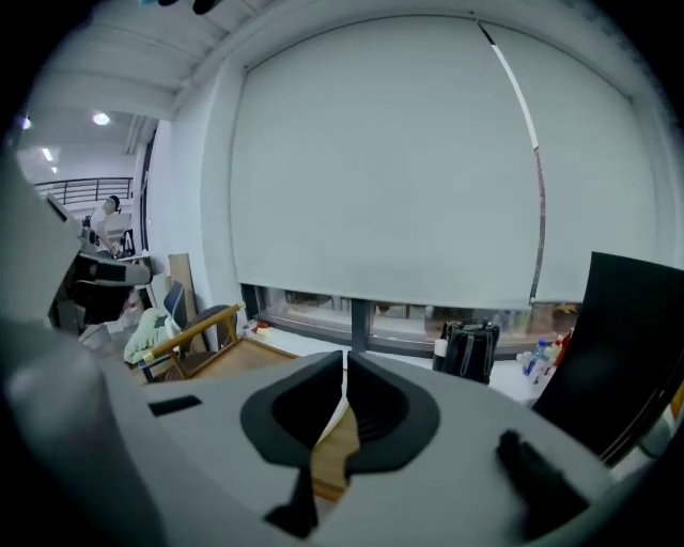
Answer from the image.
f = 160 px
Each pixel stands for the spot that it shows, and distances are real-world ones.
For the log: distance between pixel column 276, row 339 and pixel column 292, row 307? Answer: 43.2 cm.
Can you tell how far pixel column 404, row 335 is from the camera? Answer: 95.2 cm.
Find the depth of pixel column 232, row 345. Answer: 51.2 cm.
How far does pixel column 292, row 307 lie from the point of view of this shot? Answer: 143.5 cm.
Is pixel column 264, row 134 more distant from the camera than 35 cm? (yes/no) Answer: Yes.
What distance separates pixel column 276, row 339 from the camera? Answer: 102.9 cm.
